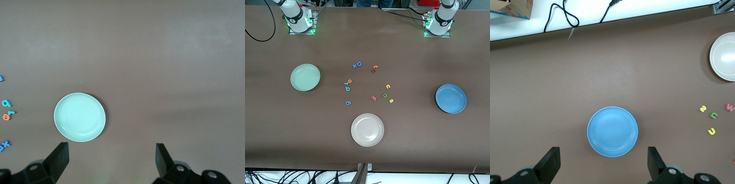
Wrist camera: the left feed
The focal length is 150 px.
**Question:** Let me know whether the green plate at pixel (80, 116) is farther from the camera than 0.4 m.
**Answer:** yes

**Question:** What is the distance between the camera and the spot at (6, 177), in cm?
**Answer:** roughly 9.7 cm

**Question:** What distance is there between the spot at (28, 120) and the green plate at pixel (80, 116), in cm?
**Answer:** roughly 21.0 cm

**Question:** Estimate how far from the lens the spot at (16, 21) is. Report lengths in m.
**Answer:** roughly 0.524 m

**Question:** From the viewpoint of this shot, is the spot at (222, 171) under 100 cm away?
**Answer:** yes

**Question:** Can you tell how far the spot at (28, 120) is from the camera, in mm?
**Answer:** roughly 592 mm

